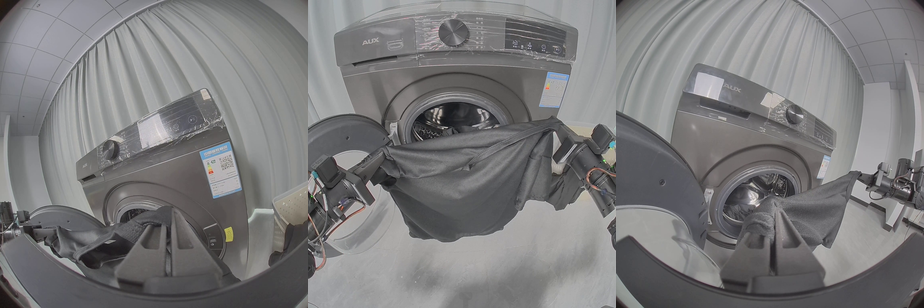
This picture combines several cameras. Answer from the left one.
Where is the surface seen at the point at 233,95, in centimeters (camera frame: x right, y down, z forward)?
(58.6, -45.3, 58.5)

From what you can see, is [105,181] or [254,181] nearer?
[105,181]

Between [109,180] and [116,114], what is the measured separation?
821 mm

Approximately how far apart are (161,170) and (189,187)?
3.00 inches

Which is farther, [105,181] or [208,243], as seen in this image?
[105,181]

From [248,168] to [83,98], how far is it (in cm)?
196.9

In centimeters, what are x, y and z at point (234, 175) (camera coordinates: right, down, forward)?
(16.7, 4.6, 17.6)

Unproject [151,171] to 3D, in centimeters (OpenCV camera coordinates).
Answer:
(-0.8, 4.3, 25.9)

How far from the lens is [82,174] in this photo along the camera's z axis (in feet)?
1.309

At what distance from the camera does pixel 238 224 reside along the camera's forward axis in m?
0.173

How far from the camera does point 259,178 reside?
543 mm

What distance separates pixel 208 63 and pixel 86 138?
1.472 metres

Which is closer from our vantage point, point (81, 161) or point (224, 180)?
point (224, 180)

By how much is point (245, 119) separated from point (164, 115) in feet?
2.421

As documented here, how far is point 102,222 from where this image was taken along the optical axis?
0.402 meters

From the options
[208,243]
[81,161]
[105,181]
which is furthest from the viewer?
[81,161]

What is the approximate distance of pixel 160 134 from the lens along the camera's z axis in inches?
9.16

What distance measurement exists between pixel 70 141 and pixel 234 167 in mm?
1867

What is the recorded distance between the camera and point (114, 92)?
0.971 metres

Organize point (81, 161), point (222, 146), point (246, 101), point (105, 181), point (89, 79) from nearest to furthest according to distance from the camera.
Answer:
point (222, 146) → point (105, 181) → point (81, 161) → point (246, 101) → point (89, 79)

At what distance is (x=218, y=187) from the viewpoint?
193 mm

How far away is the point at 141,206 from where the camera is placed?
0.290m

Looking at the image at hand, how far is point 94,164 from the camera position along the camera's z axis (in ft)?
1.163
